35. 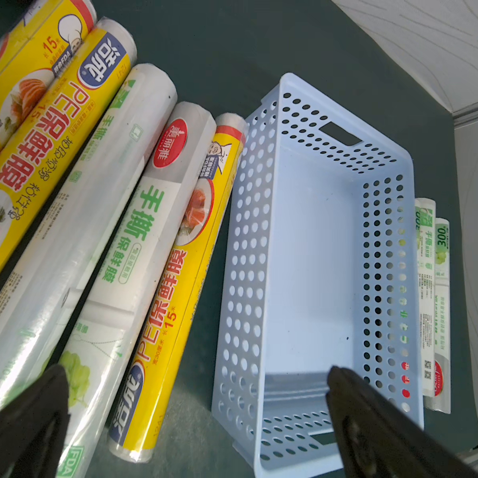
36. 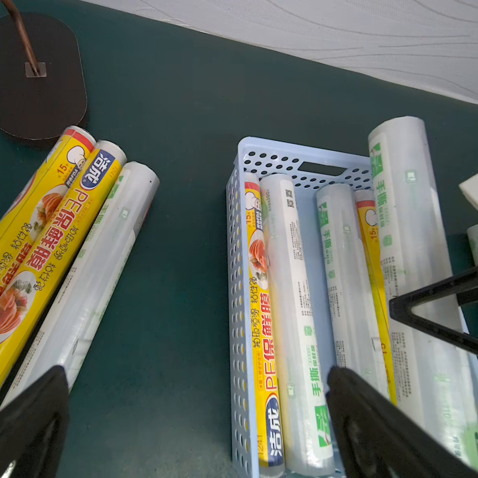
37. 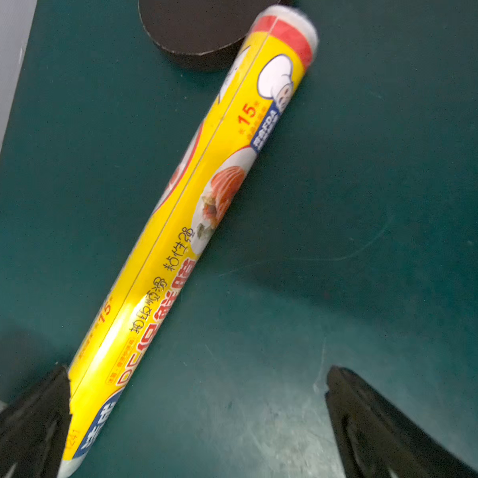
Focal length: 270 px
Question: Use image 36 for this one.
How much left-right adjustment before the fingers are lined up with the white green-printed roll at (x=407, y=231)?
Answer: right 0.191 m

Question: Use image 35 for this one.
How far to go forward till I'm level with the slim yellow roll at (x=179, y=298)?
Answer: 0.121 m

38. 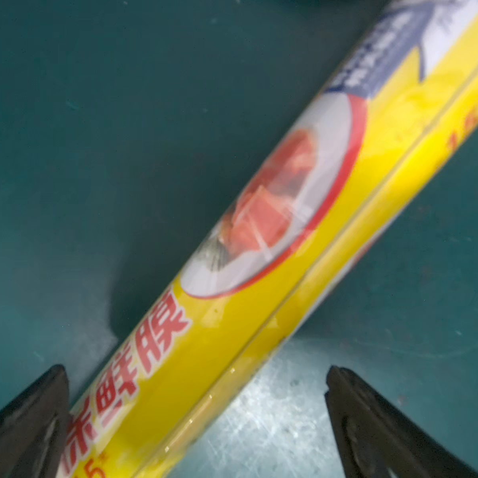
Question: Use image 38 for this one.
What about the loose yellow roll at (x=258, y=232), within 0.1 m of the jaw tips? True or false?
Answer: true

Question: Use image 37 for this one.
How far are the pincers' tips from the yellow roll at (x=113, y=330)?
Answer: 0.085 m

